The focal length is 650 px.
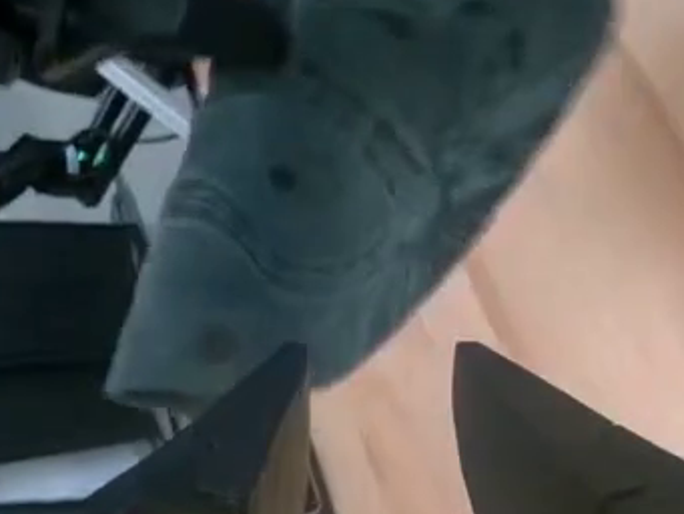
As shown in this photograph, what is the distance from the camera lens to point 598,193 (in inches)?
13.19

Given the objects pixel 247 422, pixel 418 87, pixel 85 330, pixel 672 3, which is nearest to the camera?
pixel 247 422

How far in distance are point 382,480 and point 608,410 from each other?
7.14 inches

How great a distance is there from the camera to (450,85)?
19.2 cm

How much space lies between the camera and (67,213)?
8.424 feet

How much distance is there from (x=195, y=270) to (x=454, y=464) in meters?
0.28

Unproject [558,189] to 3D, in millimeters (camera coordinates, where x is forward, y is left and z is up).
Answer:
(352, -116, 36)

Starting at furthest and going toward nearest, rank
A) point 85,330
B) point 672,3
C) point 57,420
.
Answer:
point 85,330, point 57,420, point 672,3

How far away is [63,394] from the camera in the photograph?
6.725 feet

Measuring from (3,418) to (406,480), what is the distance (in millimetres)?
1842

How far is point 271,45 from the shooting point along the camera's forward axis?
217 millimetres

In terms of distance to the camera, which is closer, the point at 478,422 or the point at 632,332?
the point at 478,422

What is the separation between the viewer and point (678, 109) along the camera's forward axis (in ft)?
1.00

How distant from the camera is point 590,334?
33.9 centimetres

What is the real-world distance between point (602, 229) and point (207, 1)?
0.746 feet

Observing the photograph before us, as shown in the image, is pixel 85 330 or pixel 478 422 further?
pixel 85 330

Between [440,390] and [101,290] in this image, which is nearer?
[440,390]

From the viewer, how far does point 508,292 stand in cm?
37.6

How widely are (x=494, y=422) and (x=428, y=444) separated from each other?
35.2 centimetres

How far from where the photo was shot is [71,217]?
8.413 feet

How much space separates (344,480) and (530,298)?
0.701ft

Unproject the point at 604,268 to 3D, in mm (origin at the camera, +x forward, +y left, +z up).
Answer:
(333, -133, -6)

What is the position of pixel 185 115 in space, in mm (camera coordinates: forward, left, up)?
(616, 149, 134)
